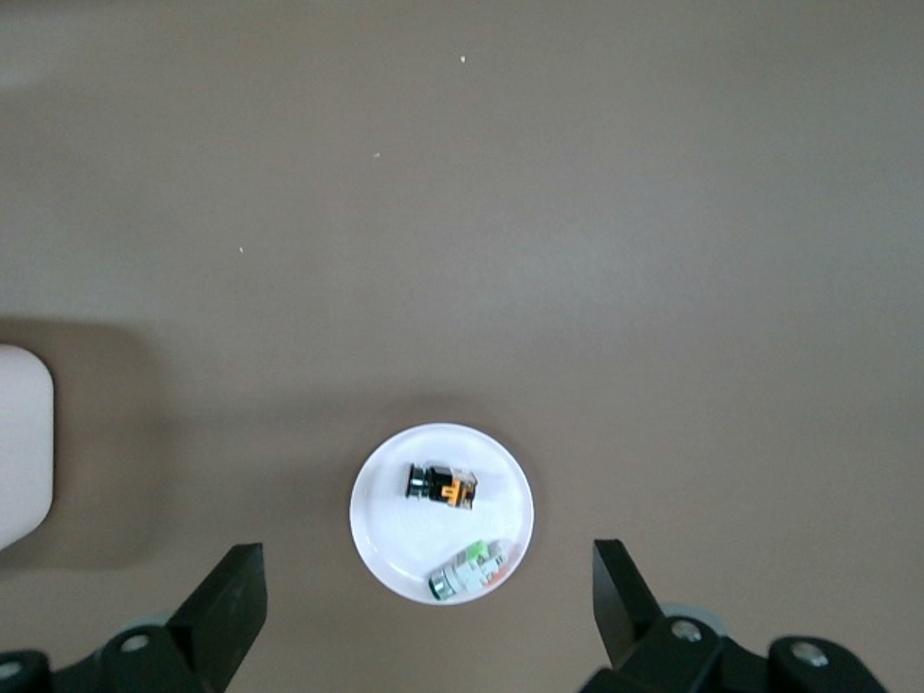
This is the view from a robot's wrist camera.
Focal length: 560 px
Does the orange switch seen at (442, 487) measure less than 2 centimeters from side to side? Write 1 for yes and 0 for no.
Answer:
0
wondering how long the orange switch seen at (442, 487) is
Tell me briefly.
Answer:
Looks like 6.6 centimeters.
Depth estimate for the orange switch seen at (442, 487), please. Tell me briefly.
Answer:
Depth: 53.7 centimeters.
